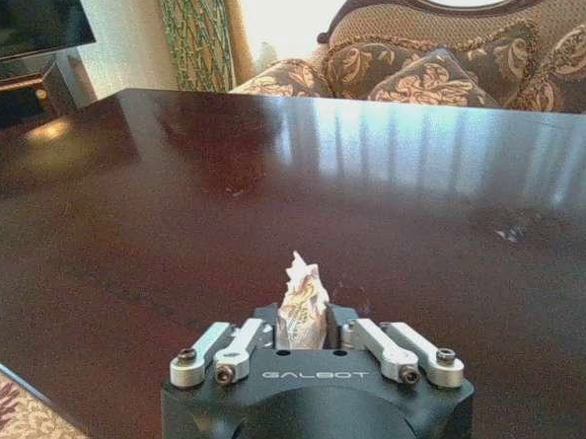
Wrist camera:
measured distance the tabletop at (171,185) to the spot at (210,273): 14 cm
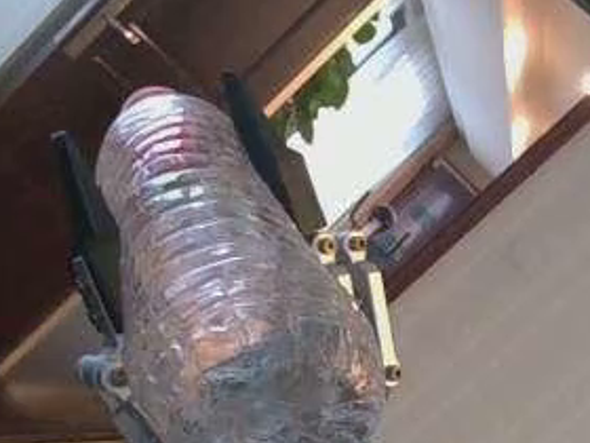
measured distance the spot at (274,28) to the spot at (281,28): 3 cm
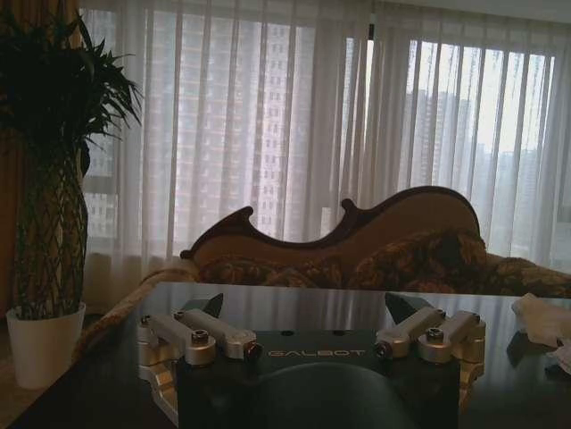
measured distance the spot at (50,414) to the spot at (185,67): 247 cm
